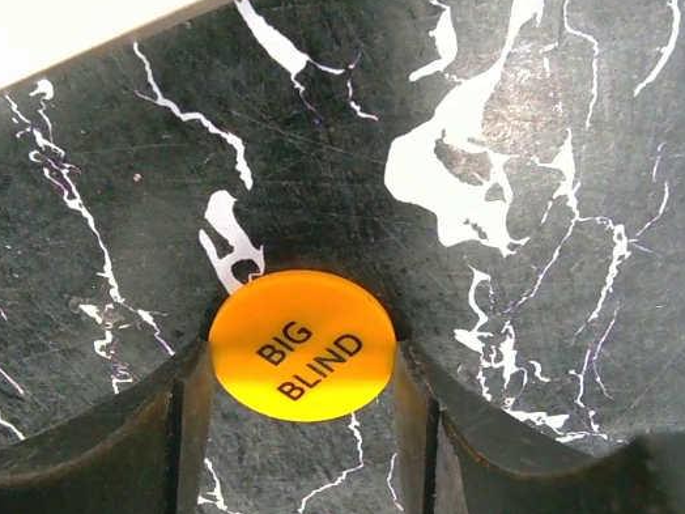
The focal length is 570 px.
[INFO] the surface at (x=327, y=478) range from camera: 17.8 cm
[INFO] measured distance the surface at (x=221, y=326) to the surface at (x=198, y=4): 7.6 cm
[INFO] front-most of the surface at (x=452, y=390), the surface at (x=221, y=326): The surface at (x=452, y=390)
